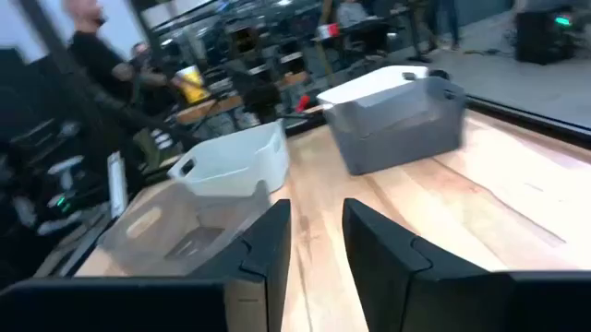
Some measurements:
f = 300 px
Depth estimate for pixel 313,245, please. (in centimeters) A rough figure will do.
35 cm.
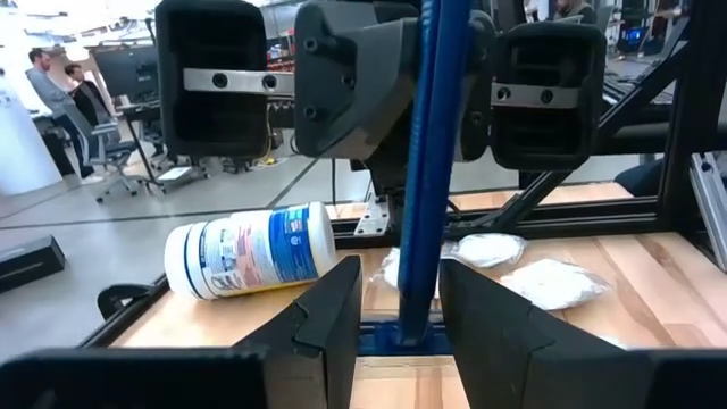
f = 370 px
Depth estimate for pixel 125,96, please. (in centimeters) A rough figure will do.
371 cm.
